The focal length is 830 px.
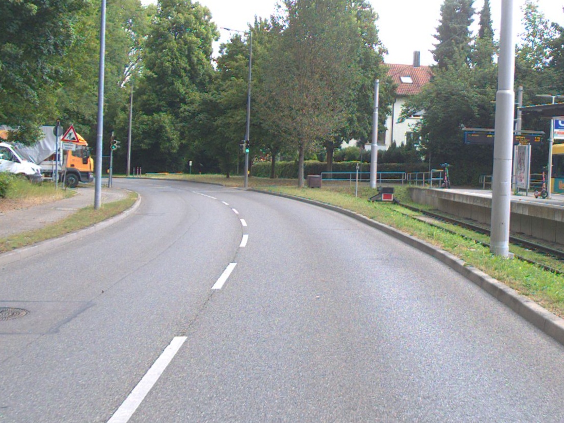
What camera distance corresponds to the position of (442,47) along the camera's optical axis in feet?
210

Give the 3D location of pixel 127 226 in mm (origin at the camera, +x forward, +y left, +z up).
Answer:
(22404, 4059, -369)

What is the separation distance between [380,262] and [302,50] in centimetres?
3594

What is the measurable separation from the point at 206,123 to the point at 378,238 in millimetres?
47904

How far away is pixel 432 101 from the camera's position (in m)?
60.6

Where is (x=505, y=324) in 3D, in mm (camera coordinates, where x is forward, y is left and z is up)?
(8402, -2277, -1101)

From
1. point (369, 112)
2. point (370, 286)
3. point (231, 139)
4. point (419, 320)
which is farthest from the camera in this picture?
point (231, 139)

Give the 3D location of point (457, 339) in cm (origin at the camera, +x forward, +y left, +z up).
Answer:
(768, -162, -113)

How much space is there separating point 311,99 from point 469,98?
48.4ft

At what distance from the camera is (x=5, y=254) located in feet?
44.2

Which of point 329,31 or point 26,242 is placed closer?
point 26,242

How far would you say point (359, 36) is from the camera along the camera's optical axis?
1915 inches

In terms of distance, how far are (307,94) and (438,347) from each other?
42.7 metres

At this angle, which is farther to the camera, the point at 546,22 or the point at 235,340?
the point at 546,22

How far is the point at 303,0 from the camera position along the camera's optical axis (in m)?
47.4

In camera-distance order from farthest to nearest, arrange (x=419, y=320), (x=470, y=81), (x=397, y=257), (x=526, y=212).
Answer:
(x=470, y=81)
(x=526, y=212)
(x=397, y=257)
(x=419, y=320)

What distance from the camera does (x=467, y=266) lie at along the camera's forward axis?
1230cm

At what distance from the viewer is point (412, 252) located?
15.7 m

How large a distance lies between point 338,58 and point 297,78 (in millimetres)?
2642

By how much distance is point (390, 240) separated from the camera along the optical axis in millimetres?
18251

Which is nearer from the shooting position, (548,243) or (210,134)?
(548,243)

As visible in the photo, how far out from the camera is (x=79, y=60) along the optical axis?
25051 millimetres

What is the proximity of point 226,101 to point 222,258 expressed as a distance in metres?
49.5
